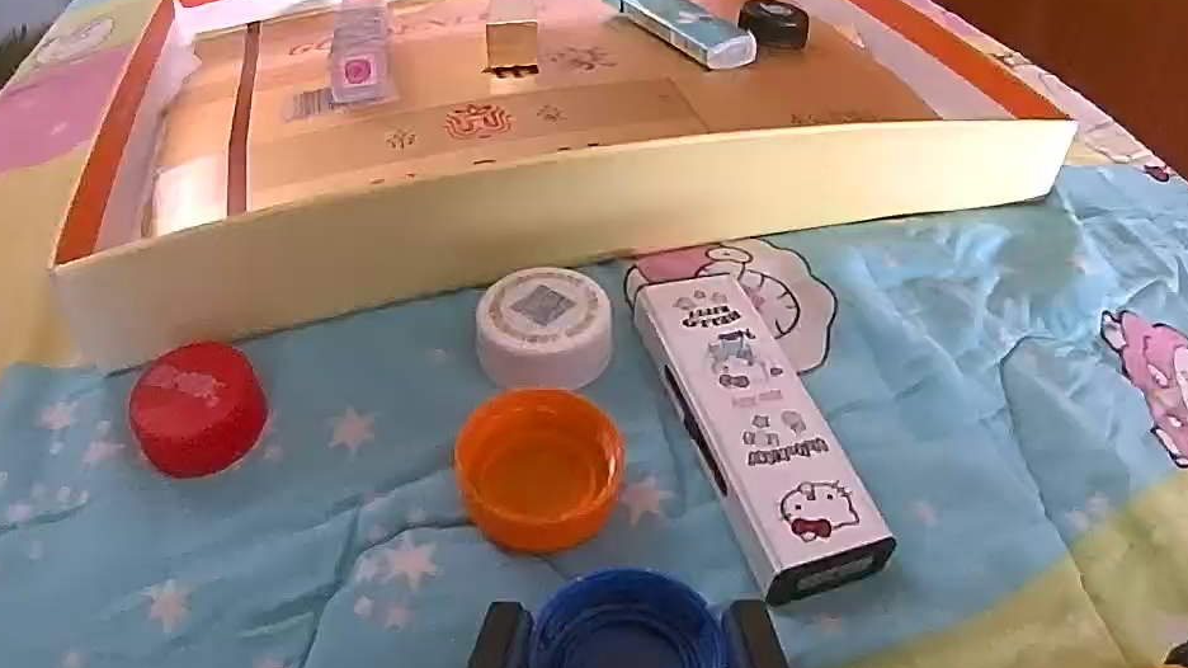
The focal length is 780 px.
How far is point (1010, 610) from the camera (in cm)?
13.6
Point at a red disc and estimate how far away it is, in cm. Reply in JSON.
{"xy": [197, 403], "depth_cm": 14.0}
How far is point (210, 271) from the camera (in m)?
0.149
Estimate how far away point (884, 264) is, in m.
0.200
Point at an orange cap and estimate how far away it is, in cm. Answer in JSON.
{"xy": [536, 455], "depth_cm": 14.3}
